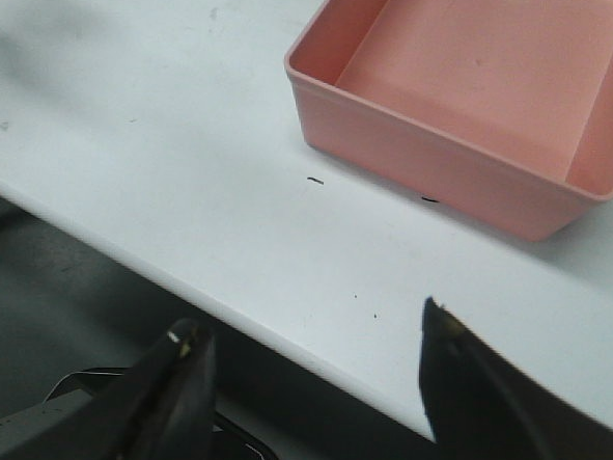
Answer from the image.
i need the depth for the surface at (331, 418)
Report lengths in mm. Use a full sentence.
=> The range from the camera to the surface at (331, 418) is 1135 millimeters.
Who's farther from the camera here, the surface at (477, 458) or the surface at (302, 22)? Use a full sentence.
=> Of the surface at (477, 458) and the surface at (302, 22), the camera is farther from the surface at (302, 22).
what is distance of the surface at (584, 266) to the camera
Report lengths in mm. Use a full sentence.
=> The surface at (584, 266) has a depth from the camera of 406 millimeters.
